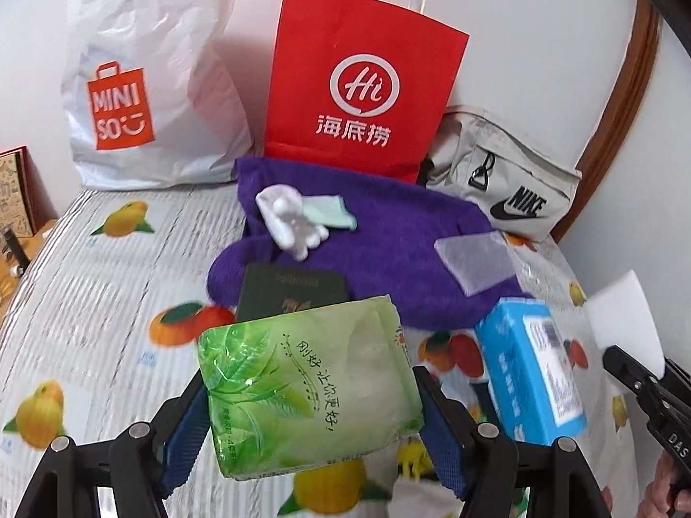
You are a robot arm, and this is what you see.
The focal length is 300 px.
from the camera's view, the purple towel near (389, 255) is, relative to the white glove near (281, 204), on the right.
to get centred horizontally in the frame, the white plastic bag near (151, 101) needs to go right.
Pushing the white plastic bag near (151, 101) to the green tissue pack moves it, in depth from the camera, closer
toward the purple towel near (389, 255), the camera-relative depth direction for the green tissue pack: farther
